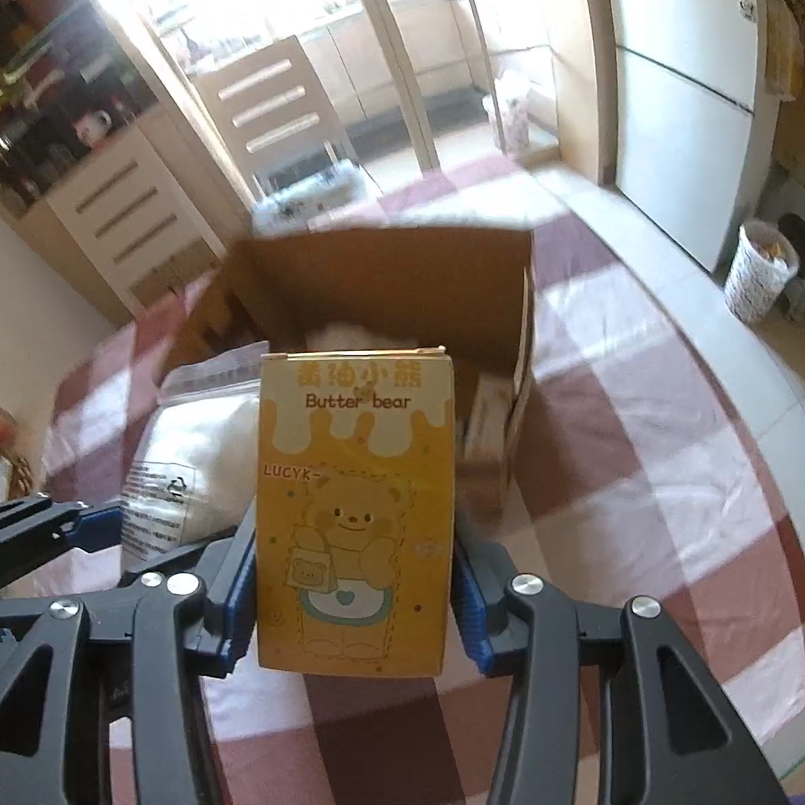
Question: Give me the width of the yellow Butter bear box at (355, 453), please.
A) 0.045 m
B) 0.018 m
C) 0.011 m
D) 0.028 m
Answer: A) 0.045 m

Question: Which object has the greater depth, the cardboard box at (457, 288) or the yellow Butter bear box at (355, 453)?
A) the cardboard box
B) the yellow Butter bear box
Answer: A) the cardboard box

